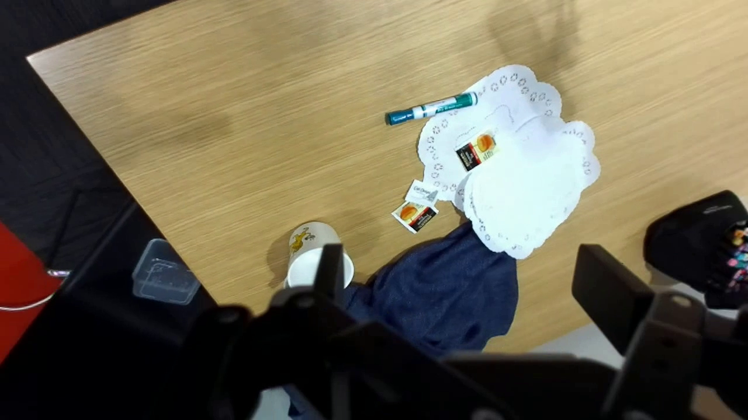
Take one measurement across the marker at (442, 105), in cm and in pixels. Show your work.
True size ~ 13.4 cm
Endpoints: (385, 121), (476, 97)
Size in pixels = sqrt((476 - 385)**2 + (121 - 97)**2) = 94 px
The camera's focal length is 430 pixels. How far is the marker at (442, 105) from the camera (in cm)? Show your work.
Distance = focal length * true size / size in pixels = 430 * 13.4 / 94 = 61.3 cm
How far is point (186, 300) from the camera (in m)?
0.907
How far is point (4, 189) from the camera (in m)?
1.184
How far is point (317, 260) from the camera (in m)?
0.588
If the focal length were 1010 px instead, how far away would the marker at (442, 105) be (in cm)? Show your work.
Distance = focal length * true size / size in pixels = 1010 * 13.4 / 94 = 144.0 cm
